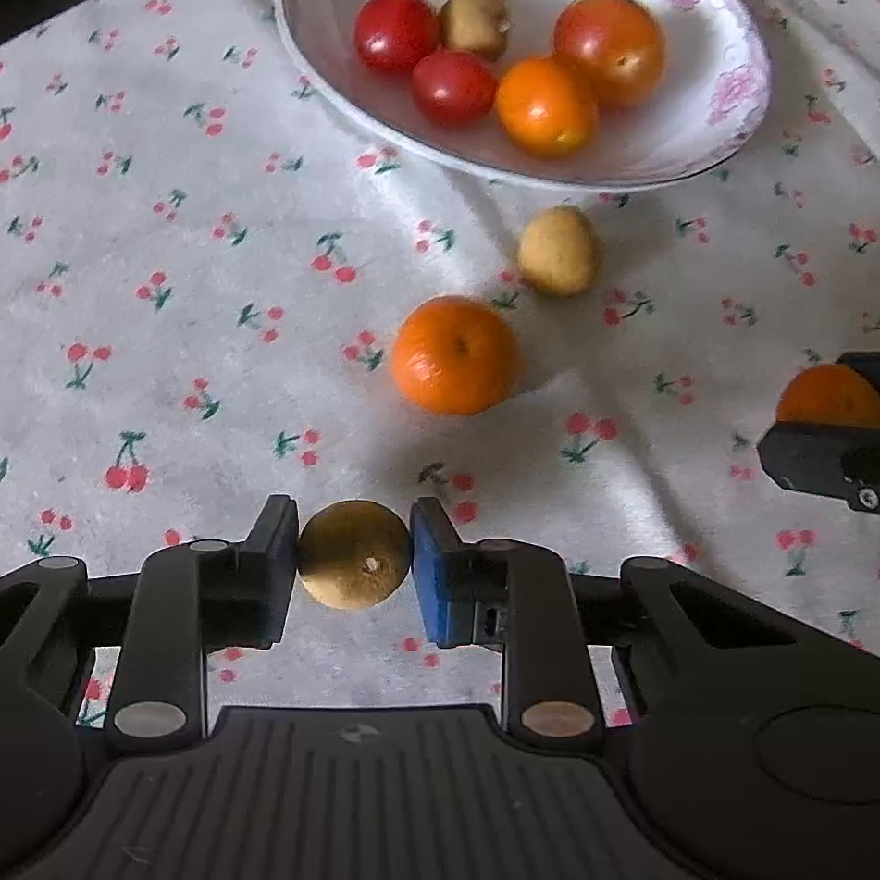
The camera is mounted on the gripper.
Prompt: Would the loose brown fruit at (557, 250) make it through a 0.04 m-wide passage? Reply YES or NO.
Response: YES

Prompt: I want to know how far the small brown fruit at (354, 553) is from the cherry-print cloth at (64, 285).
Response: 0.130 m

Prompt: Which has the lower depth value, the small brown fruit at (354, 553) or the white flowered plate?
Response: The small brown fruit

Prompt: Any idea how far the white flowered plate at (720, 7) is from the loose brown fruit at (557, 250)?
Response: 0.143 m

